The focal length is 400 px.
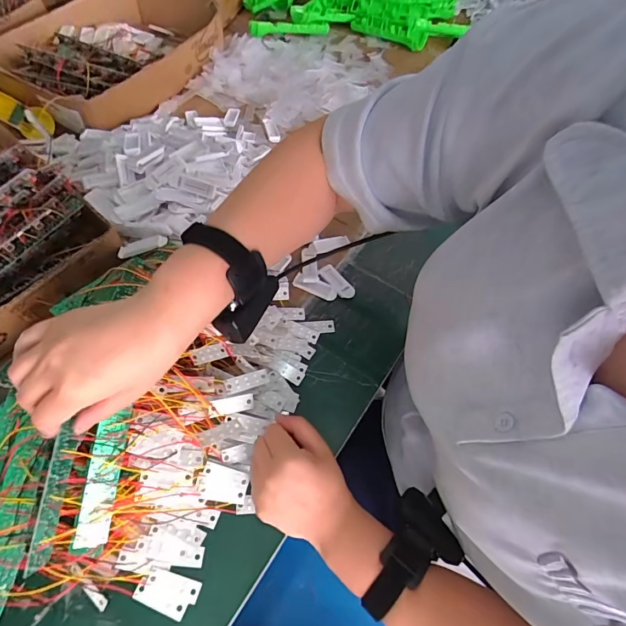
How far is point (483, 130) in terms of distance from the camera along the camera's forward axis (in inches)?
9.31

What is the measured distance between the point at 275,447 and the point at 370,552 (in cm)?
12.1

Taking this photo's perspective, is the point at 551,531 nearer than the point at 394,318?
Yes

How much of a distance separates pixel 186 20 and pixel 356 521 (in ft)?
3.17

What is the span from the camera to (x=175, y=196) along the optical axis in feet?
1.63

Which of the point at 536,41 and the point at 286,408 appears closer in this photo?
the point at 536,41

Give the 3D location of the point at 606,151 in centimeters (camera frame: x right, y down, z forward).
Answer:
(14.0, -7.7, 18.8)

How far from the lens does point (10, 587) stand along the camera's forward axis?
313 mm

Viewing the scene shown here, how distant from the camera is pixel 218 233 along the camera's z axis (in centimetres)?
31.6

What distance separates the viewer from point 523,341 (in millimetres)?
236

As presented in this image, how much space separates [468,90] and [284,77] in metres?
0.61

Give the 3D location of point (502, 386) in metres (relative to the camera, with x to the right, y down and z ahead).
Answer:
(0.121, 0.047, 0.254)

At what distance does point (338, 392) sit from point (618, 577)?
11.39 inches

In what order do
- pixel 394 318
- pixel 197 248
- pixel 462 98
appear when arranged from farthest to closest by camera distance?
1. pixel 394 318
2. pixel 197 248
3. pixel 462 98

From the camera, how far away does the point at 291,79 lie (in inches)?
29.03

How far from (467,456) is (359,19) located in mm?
935

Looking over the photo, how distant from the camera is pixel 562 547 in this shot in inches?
8.35

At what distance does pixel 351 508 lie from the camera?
1.178 ft

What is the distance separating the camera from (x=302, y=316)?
49.7 cm

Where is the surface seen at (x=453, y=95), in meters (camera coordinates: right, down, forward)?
(0.087, -0.135, 0.245)

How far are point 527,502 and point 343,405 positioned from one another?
0.23m

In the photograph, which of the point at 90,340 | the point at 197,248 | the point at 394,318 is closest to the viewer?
the point at 90,340

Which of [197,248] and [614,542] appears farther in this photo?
[197,248]
